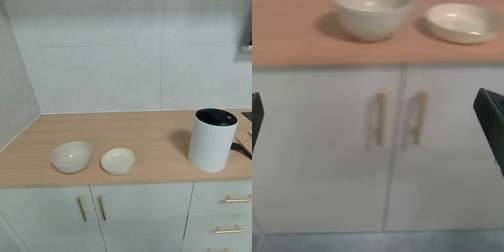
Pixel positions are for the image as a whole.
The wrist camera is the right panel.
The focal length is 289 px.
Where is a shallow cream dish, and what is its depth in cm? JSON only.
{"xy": [463, 22], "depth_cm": 57.4}
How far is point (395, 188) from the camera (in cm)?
75.3
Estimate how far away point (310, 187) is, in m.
0.752
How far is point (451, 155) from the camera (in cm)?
66.9
